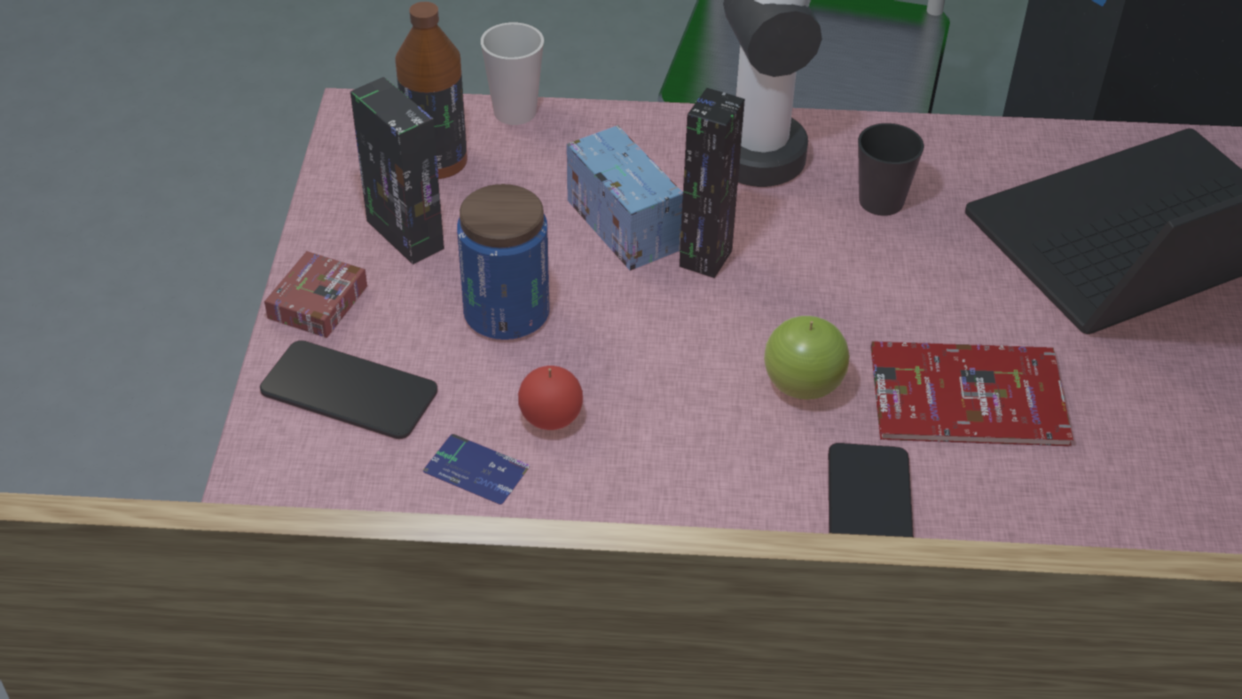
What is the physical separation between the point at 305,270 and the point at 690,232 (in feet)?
1.298

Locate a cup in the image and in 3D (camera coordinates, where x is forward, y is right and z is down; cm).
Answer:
[887, 166], at (171.1, 28.0, -19.3)

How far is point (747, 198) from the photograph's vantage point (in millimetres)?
1790

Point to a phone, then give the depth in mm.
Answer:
(349, 388), 1570 mm

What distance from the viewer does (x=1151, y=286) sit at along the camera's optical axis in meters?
1.599

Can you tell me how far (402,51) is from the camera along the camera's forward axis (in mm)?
1714

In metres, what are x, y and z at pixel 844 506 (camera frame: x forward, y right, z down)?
(1.475, 0.202, 0.143)

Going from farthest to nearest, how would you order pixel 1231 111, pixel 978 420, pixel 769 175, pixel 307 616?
pixel 1231 111 > pixel 769 175 > pixel 978 420 > pixel 307 616

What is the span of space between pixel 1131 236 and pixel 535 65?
67.6 cm

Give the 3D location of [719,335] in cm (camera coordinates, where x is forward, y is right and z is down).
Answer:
(163.9, 10.0, -1.4)

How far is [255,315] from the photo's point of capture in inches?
115.81

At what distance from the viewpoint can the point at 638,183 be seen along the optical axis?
1681mm

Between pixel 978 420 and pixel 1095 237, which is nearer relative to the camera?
pixel 978 420

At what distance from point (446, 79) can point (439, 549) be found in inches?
34.51

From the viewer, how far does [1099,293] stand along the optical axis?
167.3cm

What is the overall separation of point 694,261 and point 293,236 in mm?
429

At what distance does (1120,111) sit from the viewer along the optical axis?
240.4cm

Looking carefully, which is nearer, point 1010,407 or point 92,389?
point 1010,407

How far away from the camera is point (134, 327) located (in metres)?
2.915
